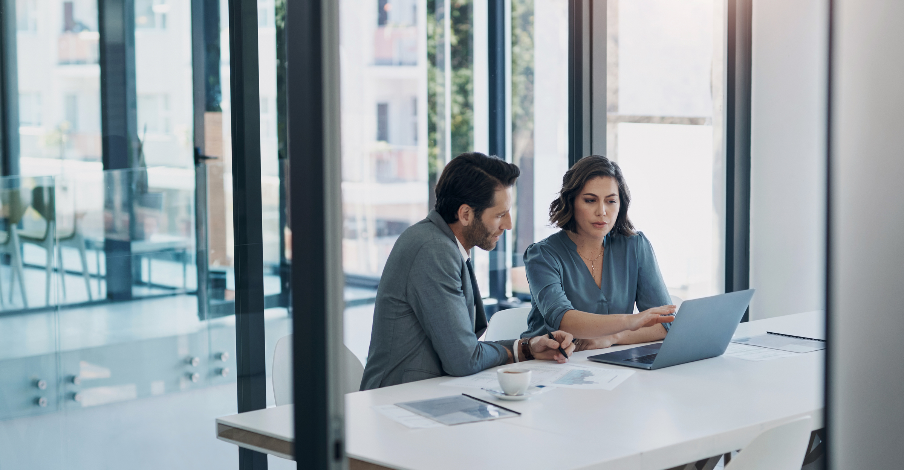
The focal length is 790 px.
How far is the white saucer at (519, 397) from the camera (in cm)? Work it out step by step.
Edge pixels: (487, 391), (553, 388)
Real size ≈ 17.3 cm
Size in the image = sqrt((553 - 487)^2 + (391 - 388)^2) = 66 px
Distance from the camera = focal length * real size / size in the image = 790 * 17.3 / 66 = 207.1 cm
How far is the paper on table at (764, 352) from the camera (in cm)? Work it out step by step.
Edge pixels: (728, 345), (794, 355)
Real size ≈ 22.2 cm
Size in the image = sqrt((794 - 728)^2 + (355 - 345)^2) = 67 px
Distance from the camera = focal length * real size / size in the image = 790 * 22.2 / 67 = 261.8 cm
